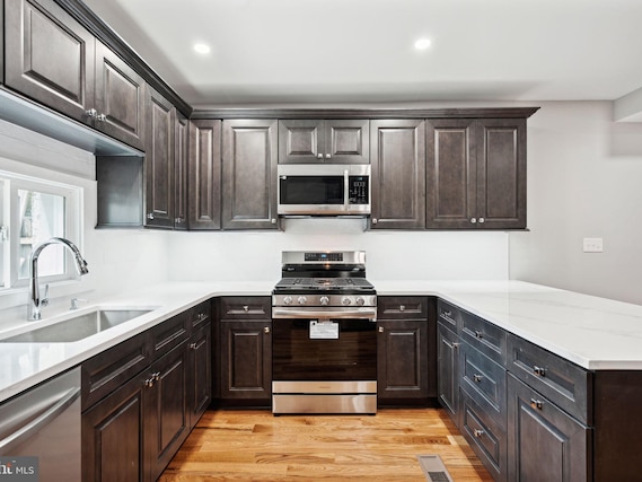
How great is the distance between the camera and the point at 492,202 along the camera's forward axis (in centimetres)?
302

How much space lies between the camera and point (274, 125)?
3.05 m

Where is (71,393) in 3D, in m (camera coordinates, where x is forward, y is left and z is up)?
(1.22, 0.82, -0.50)

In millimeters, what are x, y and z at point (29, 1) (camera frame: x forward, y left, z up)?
(1373, 1076, 884)

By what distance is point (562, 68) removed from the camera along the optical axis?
2.73 m

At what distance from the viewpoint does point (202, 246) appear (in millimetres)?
3400

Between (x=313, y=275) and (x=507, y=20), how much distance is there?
2.28 m

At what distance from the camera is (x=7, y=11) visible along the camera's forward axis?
49.9 inches

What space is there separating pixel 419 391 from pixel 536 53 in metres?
2.51

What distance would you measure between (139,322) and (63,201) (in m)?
1.04

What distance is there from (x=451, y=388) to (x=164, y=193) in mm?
2391

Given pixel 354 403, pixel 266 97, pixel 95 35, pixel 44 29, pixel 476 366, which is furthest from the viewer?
pixel 266 97

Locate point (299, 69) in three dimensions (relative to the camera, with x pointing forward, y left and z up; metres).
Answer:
(2.73, 0.16, 1.26)

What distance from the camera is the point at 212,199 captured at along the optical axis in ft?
10.1

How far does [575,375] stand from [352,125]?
7.69 feet

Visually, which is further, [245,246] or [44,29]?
[245,246]

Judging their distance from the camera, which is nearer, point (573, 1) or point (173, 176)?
point (573, 1)

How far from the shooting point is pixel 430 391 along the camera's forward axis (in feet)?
9.10

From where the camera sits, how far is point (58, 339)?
6.06 feet

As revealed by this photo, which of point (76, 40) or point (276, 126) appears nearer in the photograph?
point (76, 40)

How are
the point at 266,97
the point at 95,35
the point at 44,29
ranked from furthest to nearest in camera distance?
the point at 266,97 > the point at 95,35 > the point at 44,29

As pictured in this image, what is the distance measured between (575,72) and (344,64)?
176 cm

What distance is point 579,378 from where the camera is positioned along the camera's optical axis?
123 cm
